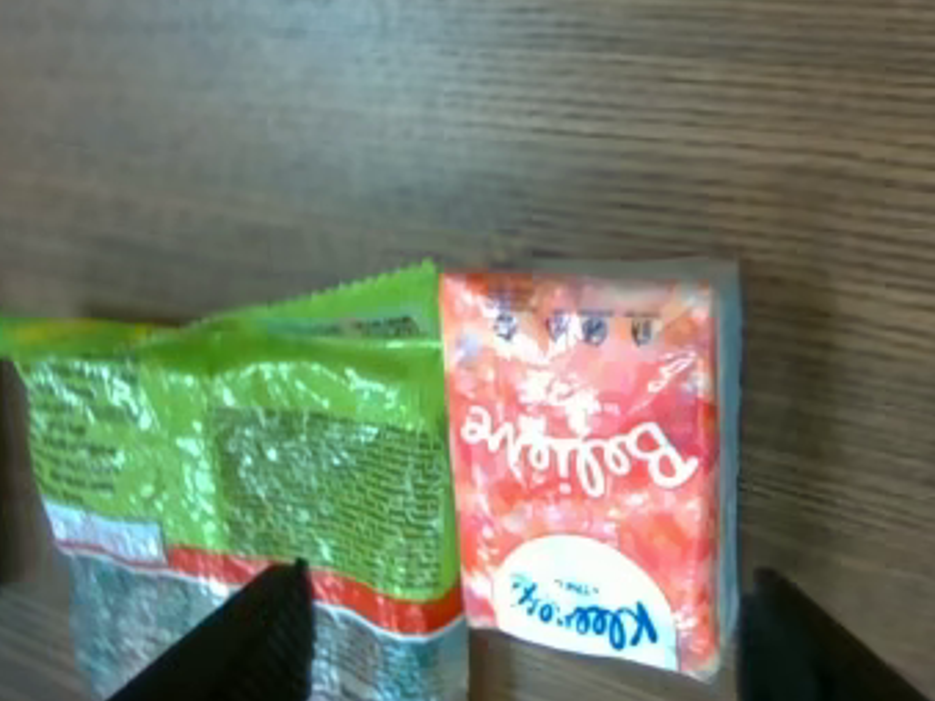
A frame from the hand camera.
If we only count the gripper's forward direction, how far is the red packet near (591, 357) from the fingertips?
~61 mm
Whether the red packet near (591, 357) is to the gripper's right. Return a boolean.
True
